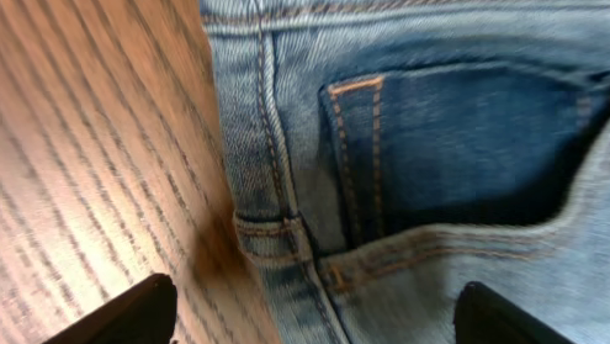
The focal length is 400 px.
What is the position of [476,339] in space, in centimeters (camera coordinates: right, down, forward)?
(3.7, 3.6, 8.5)

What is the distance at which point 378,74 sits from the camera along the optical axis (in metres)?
0.092

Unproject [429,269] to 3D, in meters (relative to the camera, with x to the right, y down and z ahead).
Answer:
(0.032, 0.025, 0.102)

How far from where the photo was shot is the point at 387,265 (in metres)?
0.101

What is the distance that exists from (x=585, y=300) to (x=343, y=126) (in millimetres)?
84

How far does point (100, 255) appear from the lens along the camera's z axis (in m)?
0.109

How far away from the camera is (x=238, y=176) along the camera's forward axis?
0.329ft

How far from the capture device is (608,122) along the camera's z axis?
10.0 centimetres

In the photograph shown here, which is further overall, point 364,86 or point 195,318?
point 195,318

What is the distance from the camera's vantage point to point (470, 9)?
0.088 meters

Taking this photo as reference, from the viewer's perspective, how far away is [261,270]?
0.103 m

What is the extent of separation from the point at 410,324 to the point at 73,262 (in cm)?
9.1

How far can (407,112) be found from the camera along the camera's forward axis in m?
0.096

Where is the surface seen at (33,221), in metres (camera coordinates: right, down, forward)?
(-0.070, 0.013, 0.106)

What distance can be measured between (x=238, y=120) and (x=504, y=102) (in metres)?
0.065

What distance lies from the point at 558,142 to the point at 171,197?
101mm

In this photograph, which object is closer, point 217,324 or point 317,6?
point 317,6

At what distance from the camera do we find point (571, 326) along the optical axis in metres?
0.111

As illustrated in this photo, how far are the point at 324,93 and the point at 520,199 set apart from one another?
0.058 meters

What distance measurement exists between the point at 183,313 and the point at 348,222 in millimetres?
53

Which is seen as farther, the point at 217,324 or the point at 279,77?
the point at 217,324
